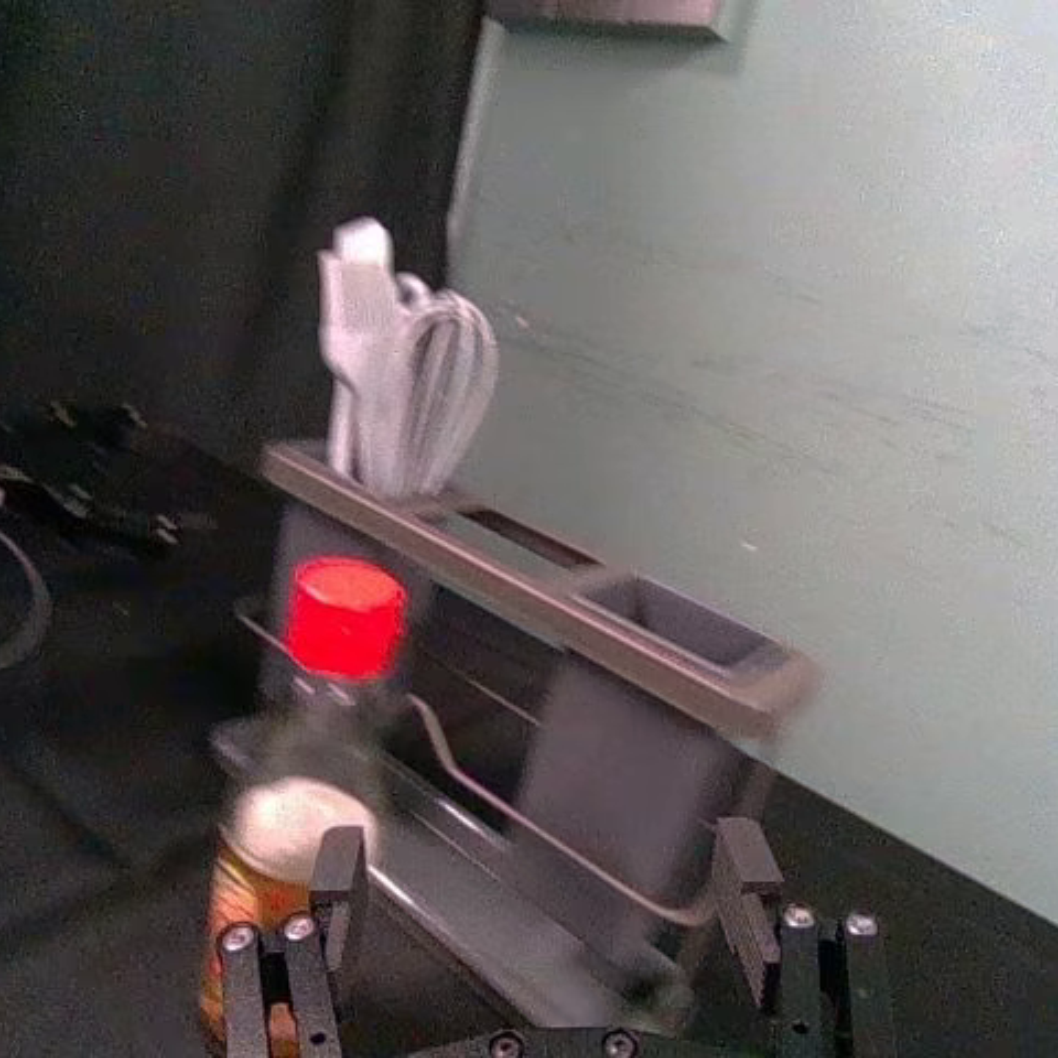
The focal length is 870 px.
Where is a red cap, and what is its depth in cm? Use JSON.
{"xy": [347, 605], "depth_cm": 22.6}
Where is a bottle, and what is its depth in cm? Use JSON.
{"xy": [318, 783], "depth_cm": 23.1}
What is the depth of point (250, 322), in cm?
92.3
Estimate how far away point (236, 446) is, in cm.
97.2
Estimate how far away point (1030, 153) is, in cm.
65.3
